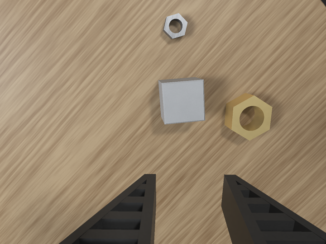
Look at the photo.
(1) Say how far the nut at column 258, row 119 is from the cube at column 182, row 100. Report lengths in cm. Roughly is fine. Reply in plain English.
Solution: Straight-line distance, the nut at column 258, row 119 to the cube at column 182, row 100: 9 cm.
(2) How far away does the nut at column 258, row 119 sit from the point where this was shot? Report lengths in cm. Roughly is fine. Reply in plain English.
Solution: The nut at column 258, row 119 appears at a camera distance of 26 cm.
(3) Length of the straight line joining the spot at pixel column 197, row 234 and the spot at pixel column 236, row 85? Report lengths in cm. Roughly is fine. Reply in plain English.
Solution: Taking depth into account, the spot at pixel column 197, row 234 and the spot at pixel column 236, row 85 are 17 cm apart.
